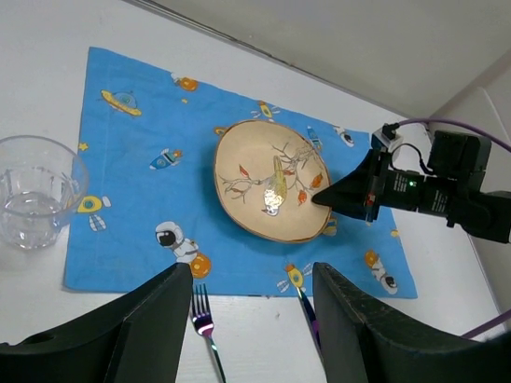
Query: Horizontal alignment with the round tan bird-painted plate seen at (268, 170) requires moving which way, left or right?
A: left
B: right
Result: B
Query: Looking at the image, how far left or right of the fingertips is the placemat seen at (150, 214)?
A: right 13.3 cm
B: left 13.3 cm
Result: B
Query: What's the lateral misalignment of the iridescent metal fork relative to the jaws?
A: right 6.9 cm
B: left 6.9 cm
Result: B
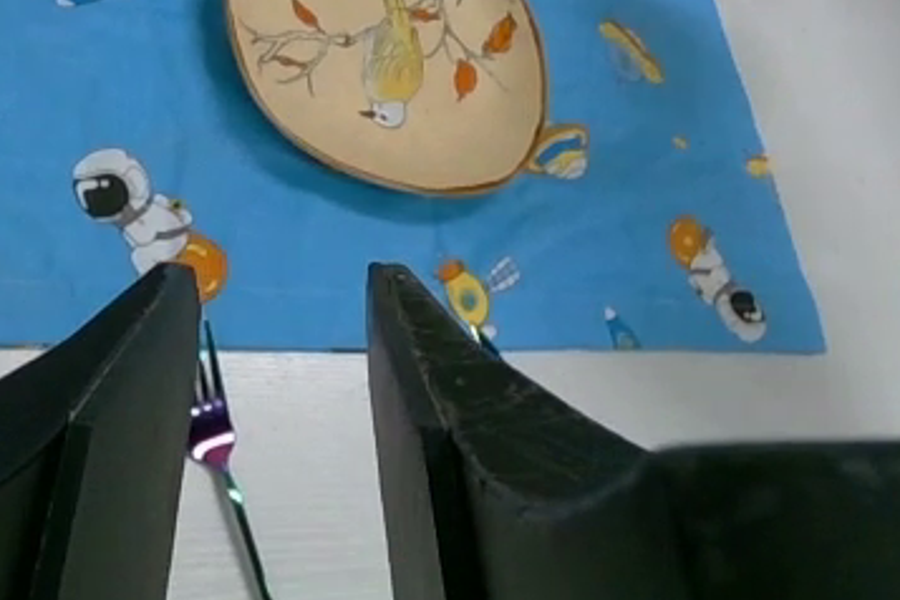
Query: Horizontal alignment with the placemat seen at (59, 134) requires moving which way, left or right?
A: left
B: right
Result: A
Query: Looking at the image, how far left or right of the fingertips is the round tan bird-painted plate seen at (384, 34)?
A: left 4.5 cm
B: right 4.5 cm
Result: B
